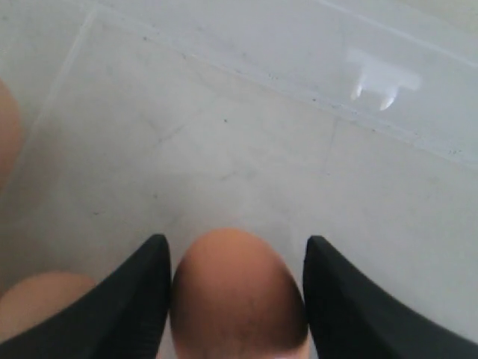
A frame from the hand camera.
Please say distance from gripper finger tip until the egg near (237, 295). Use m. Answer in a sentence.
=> The gap from the gripper tips to the egg near (237, 295) is around 0.018 m.
